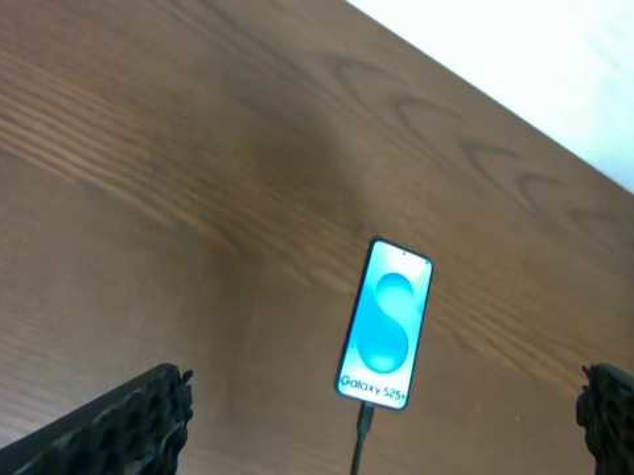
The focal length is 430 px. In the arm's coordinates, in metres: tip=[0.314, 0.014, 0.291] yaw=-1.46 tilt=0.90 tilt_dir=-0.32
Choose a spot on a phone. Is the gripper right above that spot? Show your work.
Phone: pixel (375, 368)
Going straight down, the gripper lands at: (205, 386)
Offset right in the picture ~ 0.147 m
Offset up in the picture ~ 0.018 m
Picture right, in the arm's axes = (cos(yaw), sin(yaw)) = (cos(-1.46), sin(-1.46)) = (0.111, -0.994)
Picture up, in the arm's axes = (-sin(yaw), cos(yaw)) = (0.994, 0.111)
Move = offset right * picture right + offset up * picture up = 0.147 * (0.111, -0.994) + 0.018 * (0.994, 0.111) = (0.034, -0.144) m
Target = tip + move = (0.314, 0.014) + (0.034, -0.144) = (0.348, -0.130) m
Length of the move = sqrt(0.034**2 + (-0.144)**2) = 0.148 m
Lined up (within 0.02 m)? 0.148 >= 0.02, so no
